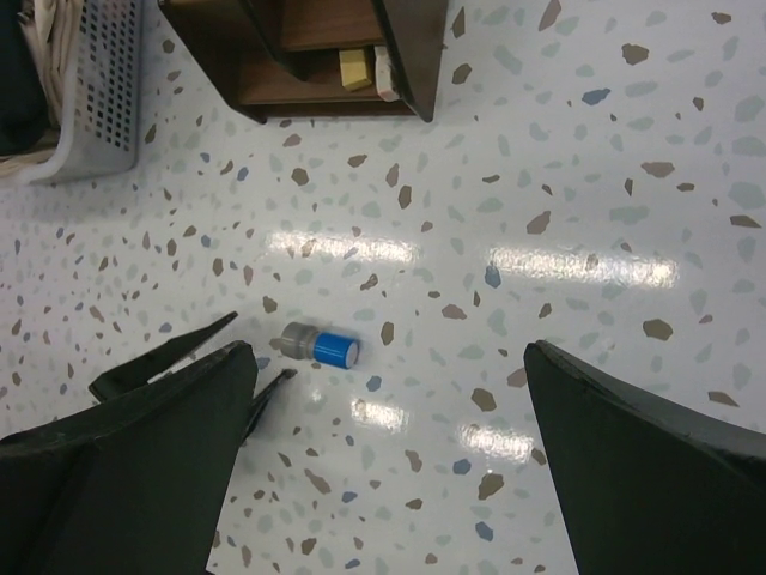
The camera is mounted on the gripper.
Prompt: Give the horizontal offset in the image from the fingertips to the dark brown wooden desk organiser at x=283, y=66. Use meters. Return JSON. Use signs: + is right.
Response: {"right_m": -0.088}

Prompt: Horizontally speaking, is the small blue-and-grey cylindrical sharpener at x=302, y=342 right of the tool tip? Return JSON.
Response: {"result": false}

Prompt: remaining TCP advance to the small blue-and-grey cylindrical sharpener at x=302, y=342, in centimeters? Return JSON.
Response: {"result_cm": 14.9}

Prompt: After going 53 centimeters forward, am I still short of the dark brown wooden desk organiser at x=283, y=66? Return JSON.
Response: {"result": false}

